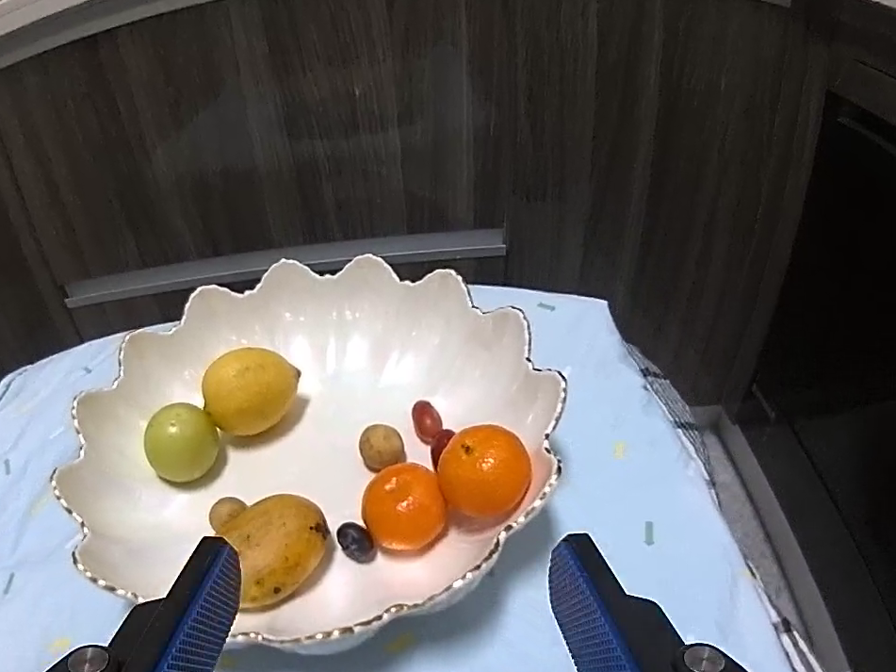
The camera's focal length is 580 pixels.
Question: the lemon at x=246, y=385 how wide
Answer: ~5.6 cm.

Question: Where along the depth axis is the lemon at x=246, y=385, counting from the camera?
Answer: ~34.1 cm.

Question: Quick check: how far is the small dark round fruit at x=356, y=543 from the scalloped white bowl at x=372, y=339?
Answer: ~15.9 cm.

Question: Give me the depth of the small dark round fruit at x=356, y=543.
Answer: ~29.1 cm.

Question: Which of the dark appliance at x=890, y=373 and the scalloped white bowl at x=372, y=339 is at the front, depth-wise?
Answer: The scalloped white bowl.

